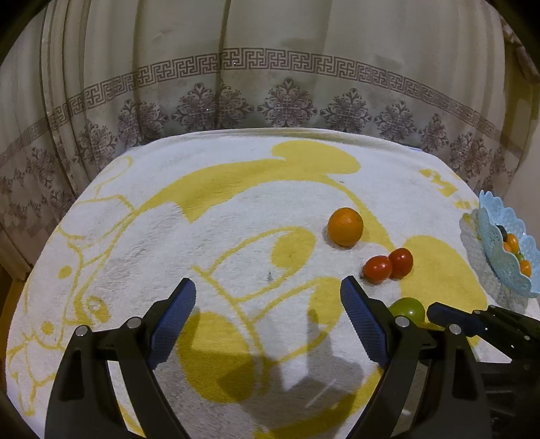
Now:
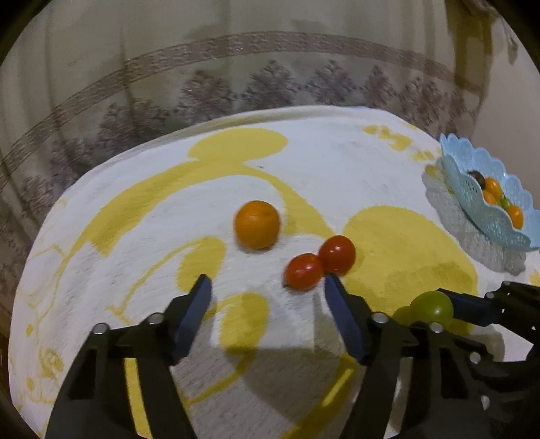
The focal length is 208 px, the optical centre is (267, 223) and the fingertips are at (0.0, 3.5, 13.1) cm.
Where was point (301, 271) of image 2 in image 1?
[377, 267]
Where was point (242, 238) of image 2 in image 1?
[331, 235]
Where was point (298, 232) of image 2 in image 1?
[371, 241]
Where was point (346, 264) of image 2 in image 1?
[405, 270]
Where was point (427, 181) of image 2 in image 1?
[462, 226]
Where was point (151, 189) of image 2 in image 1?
[239, 173]
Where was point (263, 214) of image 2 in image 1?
[356, 219]
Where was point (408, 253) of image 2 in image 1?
[442, 274]
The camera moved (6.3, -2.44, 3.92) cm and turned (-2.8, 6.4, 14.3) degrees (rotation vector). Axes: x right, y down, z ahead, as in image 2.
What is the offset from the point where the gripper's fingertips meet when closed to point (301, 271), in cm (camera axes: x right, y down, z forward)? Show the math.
In image 1: (377, 267)
Lens distortion: too large to triangulate
Depth: about 13.5 cm
Right of the camera = (x - centre x) * depth / focal length = (301 - 267) * 13.5 / 208 = 2.2 cm
Down from the camera = (y - centre y) * depth / focal length = (271 - 223) * 13.5 / 208 = 3.1 cm
Offset = (right, down, depth) - fingertips = (2.2, 3.1, 13.5) - (0.0, 3.5, 13.1) = (2.2, -0.4, 0.4) cm
Is that point where the fingertips would close? maybe
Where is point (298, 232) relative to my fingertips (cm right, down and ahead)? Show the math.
In image 1: (371, 241)
Lens distortion: too large to triangulate
Depth: about 18.2 cm
Right of the camera = (x - centre x) * depth / focal length = (298 - 267) * 18.2 / 208 = 2.7 cm
Down from the camera = (y - centre y) * depth / focal length = (232 - 223) * 18.2 / 208 = 0.8 cm
Offset = (right, down, depth) - fingertips = (2.7, 0.8, 18.2) - (0.0, 3.5, 13.1) = (2.7, -2.7, 5.1) cm
Is that point where the fingertips would close? no
